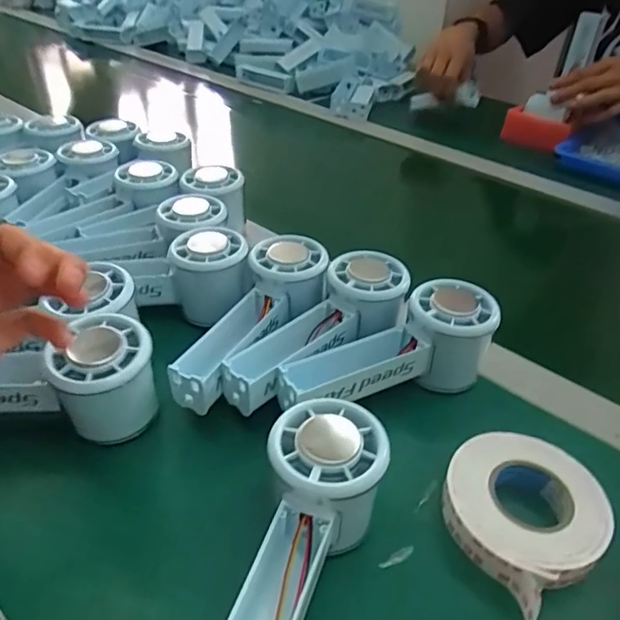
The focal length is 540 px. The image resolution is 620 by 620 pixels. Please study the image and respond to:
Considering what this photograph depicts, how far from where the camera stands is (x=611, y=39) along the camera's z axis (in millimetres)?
871

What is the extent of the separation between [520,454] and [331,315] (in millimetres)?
148

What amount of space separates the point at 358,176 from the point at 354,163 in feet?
0.121

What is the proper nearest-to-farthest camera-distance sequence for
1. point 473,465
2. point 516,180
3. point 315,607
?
point 315,607
point 473,465
point 516,180

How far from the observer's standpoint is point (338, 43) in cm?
96.1

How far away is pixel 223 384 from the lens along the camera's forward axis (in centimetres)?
33.2

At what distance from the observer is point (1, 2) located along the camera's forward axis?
134.0 centimetres

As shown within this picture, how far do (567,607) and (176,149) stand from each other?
19.97 inches

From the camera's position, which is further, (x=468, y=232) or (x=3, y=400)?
(x=468, y=232)

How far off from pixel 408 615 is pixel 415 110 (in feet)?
2.460

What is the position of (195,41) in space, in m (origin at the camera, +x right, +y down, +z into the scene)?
(-0.220, -0.516, 1.035)

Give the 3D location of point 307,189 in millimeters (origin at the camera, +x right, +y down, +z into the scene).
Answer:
(-7, -283, 1268)

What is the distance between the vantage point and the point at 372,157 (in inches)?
41.81

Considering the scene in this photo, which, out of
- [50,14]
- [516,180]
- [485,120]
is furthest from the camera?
[50,14]

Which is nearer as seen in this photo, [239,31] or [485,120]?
[485,120]

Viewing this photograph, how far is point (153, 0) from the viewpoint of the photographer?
1199 millimetres

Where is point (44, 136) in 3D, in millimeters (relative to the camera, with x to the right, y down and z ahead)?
(-275, -179, 556)

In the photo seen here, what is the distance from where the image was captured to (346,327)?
36.7 cm

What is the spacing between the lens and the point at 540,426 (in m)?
0.351

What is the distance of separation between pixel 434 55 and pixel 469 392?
53.3 centimetres

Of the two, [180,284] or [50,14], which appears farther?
[50,14]

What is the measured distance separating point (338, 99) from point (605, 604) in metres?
0.741

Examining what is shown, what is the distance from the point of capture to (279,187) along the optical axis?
1.318m
